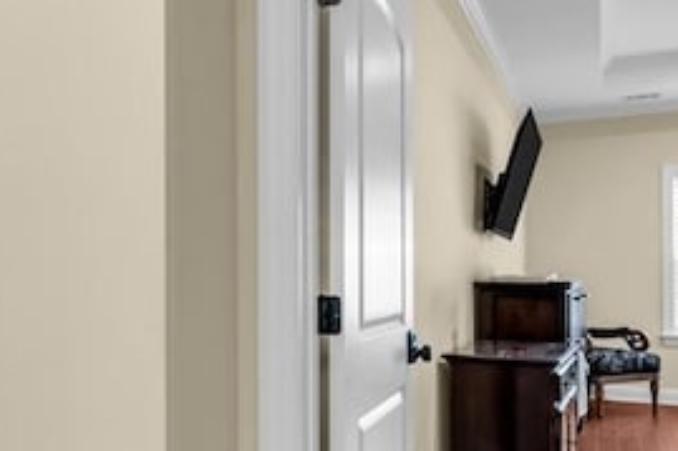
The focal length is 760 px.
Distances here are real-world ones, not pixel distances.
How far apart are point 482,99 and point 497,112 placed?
2.24ft

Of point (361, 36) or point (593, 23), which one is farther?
point (593, 23)

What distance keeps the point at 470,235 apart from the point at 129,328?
3.40 meters

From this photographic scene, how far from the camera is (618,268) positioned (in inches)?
296

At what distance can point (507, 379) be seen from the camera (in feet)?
11.8

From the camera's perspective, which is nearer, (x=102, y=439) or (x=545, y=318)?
(x=102, y=439)

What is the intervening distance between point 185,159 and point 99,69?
242mm

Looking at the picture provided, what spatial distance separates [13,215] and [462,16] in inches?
131

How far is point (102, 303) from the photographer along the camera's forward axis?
1379 millimetres

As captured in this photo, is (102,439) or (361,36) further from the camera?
(361,36)

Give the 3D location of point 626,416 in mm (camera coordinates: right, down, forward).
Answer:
(2262, 1583, 6719)

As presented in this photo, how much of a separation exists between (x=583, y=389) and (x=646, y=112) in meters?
3.76

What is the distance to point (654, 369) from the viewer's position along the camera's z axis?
6.55m

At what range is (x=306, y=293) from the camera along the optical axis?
5.20 ft

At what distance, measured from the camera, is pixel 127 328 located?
53.4 inches

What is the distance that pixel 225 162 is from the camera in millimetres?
1575

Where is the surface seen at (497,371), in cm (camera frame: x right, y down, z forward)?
(68, 67, 361)

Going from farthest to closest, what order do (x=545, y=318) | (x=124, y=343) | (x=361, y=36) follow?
(x=545, y=318) → (x=361, y=36) → (x=124, y=343)

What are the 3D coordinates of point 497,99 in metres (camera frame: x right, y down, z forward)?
(1.05, -0.87, 5.71)

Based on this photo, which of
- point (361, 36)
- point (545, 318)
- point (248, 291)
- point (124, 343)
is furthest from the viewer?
point (545, 318)

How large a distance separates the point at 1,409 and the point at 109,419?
0.28 metres

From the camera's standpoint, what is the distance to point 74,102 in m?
1.43

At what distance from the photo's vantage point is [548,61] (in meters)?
5.66
